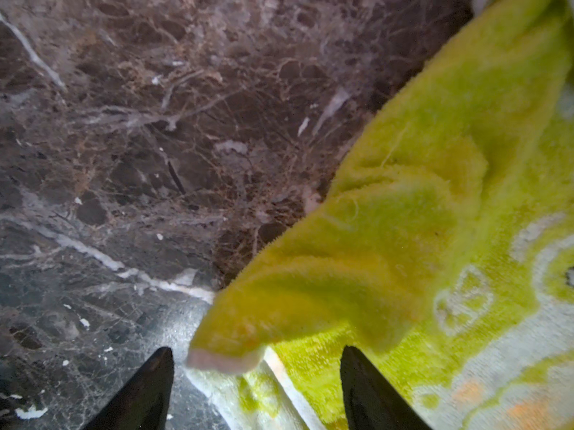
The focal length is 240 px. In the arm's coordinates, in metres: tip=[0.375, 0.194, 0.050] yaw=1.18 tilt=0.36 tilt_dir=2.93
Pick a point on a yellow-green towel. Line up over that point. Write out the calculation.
Yellow-green towel: at (436, 221)
Where the gripper would land: (256, 348)
Offset right in the picture ≈ 0.074 m
Offset up in the picture ≈ 0.050 m
Picture right, in the arm's axes = (cos(yaw), sin(yaw)) = (cos(1.18), sin(1.18)) = (0.381, 0.925)
Picture up, in the arm's axes = (-sin(yaw), cos(yaw)) = (-0.925, 0.381)
Move = offset right × picture right + offset up × picture up = 0.074 × (0.381, 0.925) + 0.050 × (-0.925, 0.381) = (-0.018, 0.087) m
Target = tip + move = (0.375, 0.194) + (-0.018, 0.087) = (0.357, 0.281) m
Distance to move = √((-0.018)² + 0.087²) = 0.089 m
Lined up before moving (within 0.02 m)? 0.089 ≥ 0.02, so no
